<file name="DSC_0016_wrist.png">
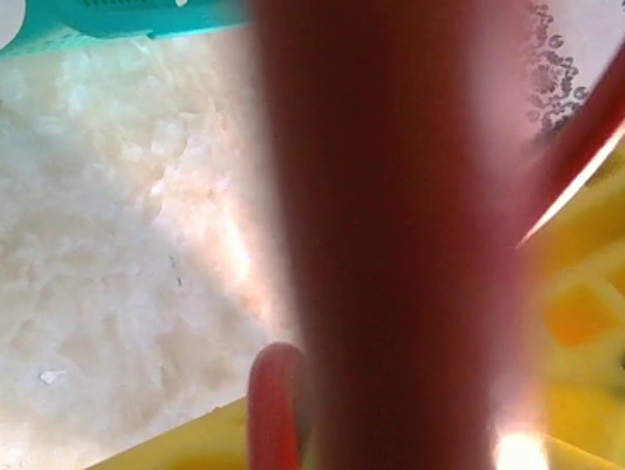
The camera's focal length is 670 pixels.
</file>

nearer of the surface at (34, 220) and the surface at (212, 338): the surface at (34, 220)
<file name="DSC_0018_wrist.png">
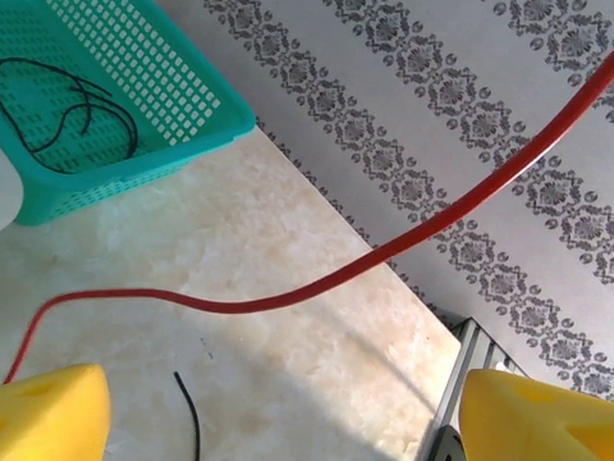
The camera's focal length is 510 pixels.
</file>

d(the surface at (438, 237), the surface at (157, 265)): 16.6 inches
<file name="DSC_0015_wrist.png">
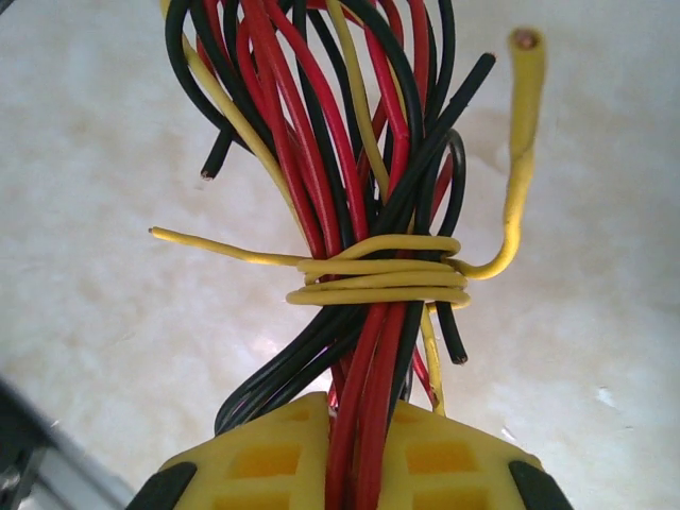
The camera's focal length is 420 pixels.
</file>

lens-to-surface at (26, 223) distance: 11.8 inches
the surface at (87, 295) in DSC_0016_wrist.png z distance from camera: 15.4 inches
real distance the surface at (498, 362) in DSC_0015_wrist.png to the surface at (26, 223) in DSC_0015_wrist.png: 12.9 inches
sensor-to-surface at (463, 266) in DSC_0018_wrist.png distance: 28.7 inches
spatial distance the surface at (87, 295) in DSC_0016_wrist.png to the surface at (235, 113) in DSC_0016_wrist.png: 9.2 inches
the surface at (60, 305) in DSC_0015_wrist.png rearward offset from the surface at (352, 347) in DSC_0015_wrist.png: 7.9 inches
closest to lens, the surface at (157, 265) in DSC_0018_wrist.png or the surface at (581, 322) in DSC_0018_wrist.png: the surface at (157, 265) in DSC_0018_wrist.png
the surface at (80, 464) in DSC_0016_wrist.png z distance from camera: 14.0 inches
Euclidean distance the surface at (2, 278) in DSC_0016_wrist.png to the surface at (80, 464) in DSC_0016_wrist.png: 4.0 inches
